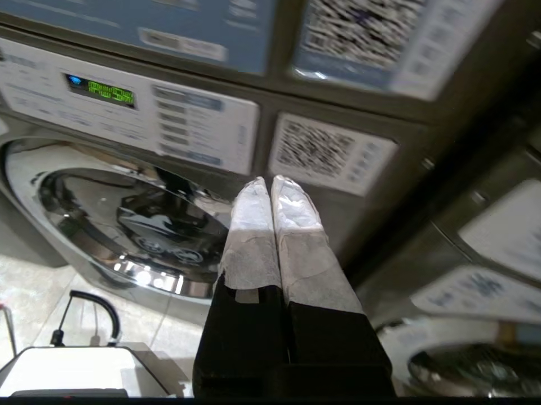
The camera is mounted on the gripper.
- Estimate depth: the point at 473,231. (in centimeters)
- ~37 centimeters
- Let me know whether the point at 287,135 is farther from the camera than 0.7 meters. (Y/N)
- N
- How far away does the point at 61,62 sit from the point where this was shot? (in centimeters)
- ~31 centimeters
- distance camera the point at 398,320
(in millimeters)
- ~579 millimeters
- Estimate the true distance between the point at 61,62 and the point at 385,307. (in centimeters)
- ~53 centimeters
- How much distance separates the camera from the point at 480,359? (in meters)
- ~0.61 meters
